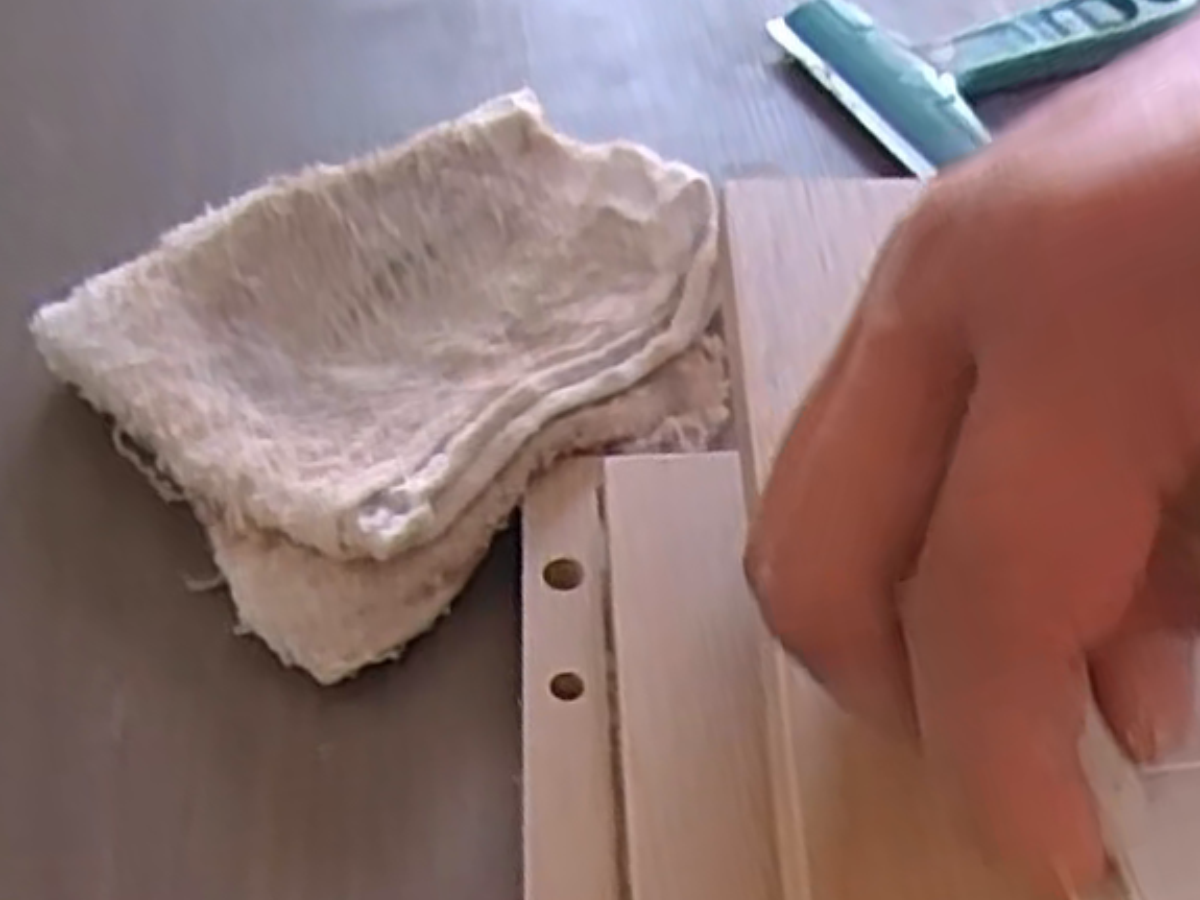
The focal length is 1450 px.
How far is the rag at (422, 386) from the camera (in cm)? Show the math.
Edge pixels: (192, 515), (705, 174)
Physical size ≈ 16.2 cm
Size in the image = √((705 − 192)² + (515 − 174)²) = 616 px
Depth = focal length × physical size / size in the image = 1450 × 16.2 / 616 = 38.1 cm
